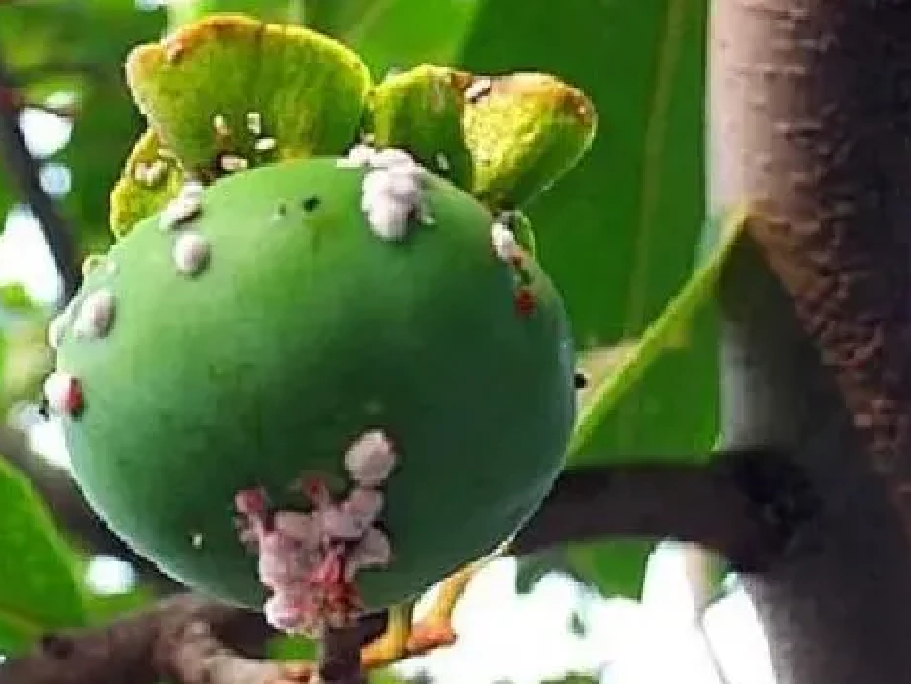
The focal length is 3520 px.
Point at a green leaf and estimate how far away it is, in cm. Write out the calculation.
Location: (659, 332)
Opposite edges: (571, 451), (747, 212)
Span in pixels = √((747 − 571)² + (451 − 212)²) = 297 px
Physical span ≈ 2.6 cm
Depth = focal length × physical span / span in pixels = 3520 × 2.6 / 297 = 30.8 cm
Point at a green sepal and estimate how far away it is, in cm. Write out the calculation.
Location: (247, 93)
Opposite edges: (130, 87), (367, 97)
Span in pixels = √((367 − 130)² + (97 − 87)²) = 237 px
Physical span ≈ 1.9 cm
Depth = focal length × physical span / span in pixels = 3520 × 1.9 / 237 = 28.2 cm
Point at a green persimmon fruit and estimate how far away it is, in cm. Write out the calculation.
Location: (314, 377)
Opposite edges: (47, 396), (573, 365)
Span in pixels = √((573 − 47)² + (396 − 365)²) = 527 px
Physical span ≈ 4.0 cm
Depth = focal length × physical span / span in pixels = 3520 × 4.0 / 527 = 26.7 cm
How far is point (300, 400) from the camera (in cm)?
25.9
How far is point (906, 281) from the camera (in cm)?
30.6
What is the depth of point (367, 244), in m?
0.266
